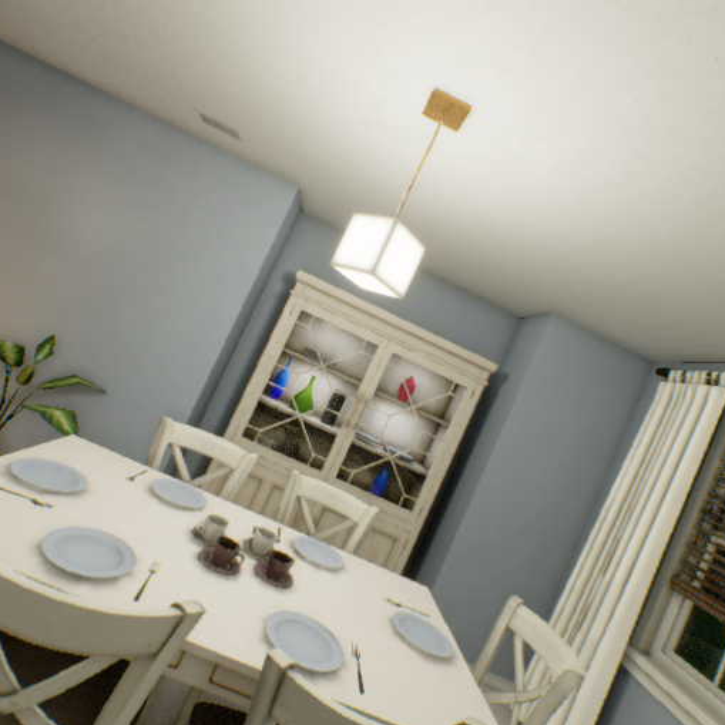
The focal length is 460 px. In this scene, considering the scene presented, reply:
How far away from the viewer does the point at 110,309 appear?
2875mm

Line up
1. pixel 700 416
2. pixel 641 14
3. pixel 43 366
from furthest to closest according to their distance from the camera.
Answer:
pixel 43 366 → pixel 700 416 → pixel 641 14

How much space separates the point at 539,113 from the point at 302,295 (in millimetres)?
1878

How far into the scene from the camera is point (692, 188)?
148 centimetres

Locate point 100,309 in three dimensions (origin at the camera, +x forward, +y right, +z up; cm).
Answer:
(287, -168, 34)

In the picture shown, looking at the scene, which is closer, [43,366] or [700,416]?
[700,416]

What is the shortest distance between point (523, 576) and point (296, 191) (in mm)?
3033

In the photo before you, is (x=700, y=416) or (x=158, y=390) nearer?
(x=700, y=416)

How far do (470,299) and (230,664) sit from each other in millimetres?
3097

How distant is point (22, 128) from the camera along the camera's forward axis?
2809 millimetres

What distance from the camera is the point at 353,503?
2.25m

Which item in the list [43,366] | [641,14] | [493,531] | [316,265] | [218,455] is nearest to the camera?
[641,14]

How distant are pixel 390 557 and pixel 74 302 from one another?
104 inches

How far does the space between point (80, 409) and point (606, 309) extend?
3.30m

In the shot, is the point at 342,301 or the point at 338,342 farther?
the point at 338,342

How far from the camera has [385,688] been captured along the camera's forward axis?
1242mm

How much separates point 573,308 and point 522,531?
1.55 m

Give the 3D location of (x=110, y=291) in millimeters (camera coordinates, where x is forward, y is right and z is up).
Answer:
(2874, -1618, 459)

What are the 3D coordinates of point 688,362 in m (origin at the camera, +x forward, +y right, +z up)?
(3.00, 2.11, 0.00)

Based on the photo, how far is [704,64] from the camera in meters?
1.07

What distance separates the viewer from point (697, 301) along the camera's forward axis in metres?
2.17

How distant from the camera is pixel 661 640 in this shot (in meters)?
2.46

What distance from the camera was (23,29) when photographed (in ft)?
8.17
